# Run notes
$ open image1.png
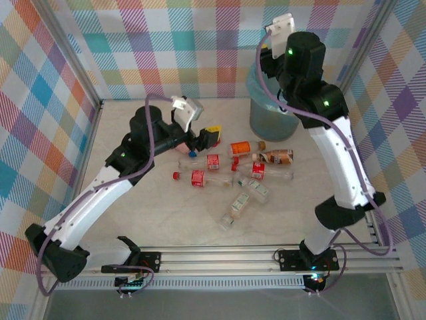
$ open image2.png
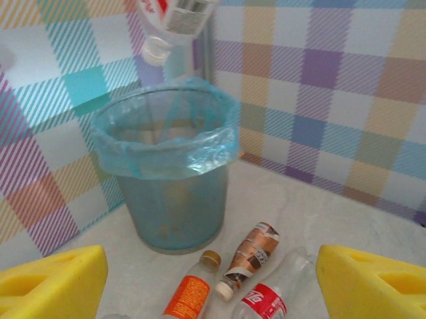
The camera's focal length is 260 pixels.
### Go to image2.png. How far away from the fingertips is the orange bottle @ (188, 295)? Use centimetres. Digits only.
37.4

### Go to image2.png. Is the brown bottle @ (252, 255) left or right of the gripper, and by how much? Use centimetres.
8.1 to the right

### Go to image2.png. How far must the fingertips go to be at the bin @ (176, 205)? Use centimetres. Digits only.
38.4

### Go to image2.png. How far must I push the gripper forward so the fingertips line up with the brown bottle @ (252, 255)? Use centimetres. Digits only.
29.0

